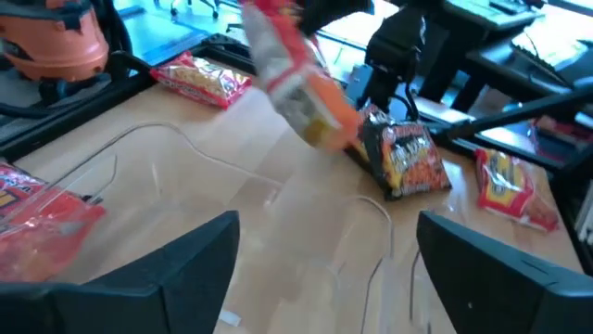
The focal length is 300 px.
- Is the dark brown Maruchan noodle packet at (x=404, y=157) leftwards compared to the claw?
- No
- Determine if the end effector, advanced 200 millimeters along its pointing direction, would still be short of the dark brown Maruchan noodle packet at (x=404, y=157).
- Yes
